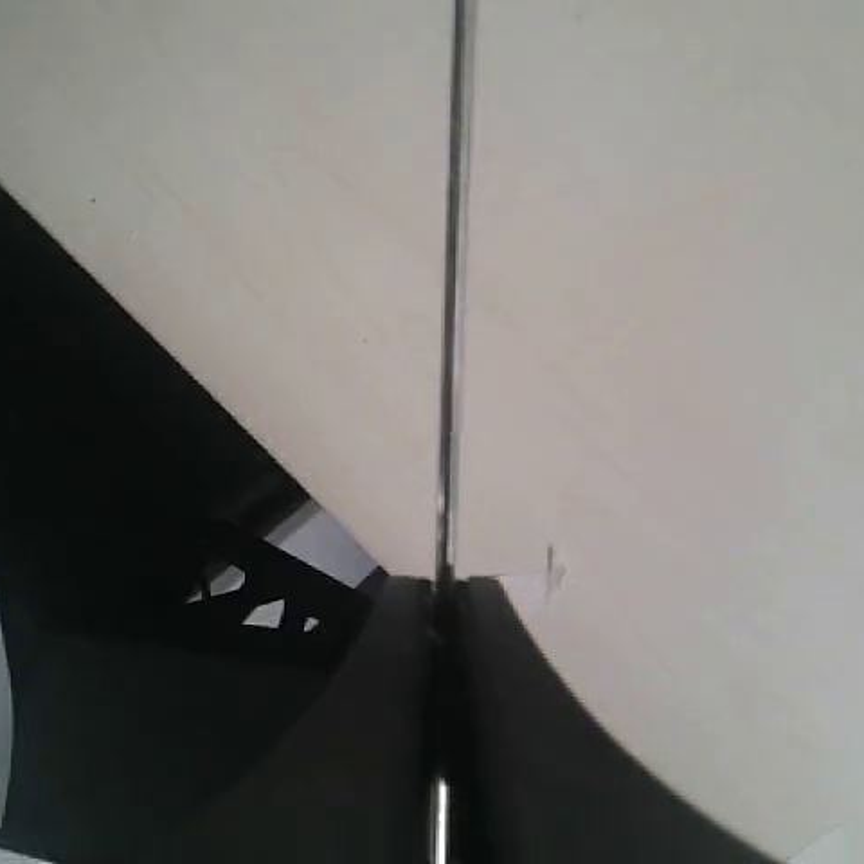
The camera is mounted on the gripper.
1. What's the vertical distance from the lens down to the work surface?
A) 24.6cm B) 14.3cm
A
